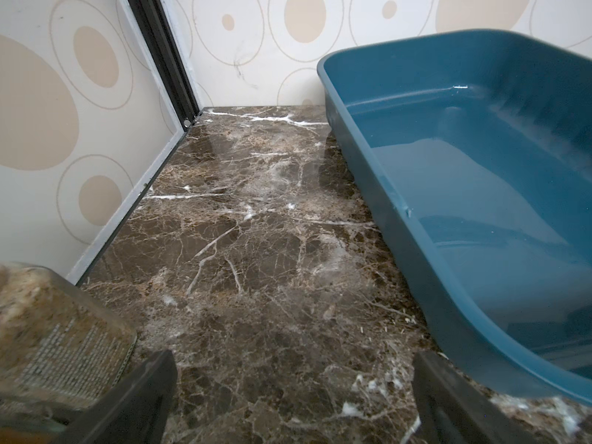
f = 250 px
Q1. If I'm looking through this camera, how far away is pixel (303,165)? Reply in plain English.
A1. The range from the camera to pixel (303,165) is 29.1 centimeters.

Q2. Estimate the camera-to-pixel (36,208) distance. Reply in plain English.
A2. The camera sees pixel (36,208) at a depth of 23.7 centimeters.

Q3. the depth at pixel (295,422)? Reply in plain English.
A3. The camera is separated from pixel (295,422) by 14.4 centimeters.

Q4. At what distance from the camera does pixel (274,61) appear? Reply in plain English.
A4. Pixel (274,61) sits 38.5 centimeters from the camera.

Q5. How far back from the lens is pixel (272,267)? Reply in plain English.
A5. Looking through the camera, pixel (272,267) is about 20.9 centimeters away.

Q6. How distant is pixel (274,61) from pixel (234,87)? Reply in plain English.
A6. The distance separating pixel (234,87) and pixel (274,61) is roughly 8.1 centimeters.

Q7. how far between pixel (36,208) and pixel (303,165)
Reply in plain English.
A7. The actual distance between pixel (36,208) and pixel (303,165) is close to 27.1 centimeters.

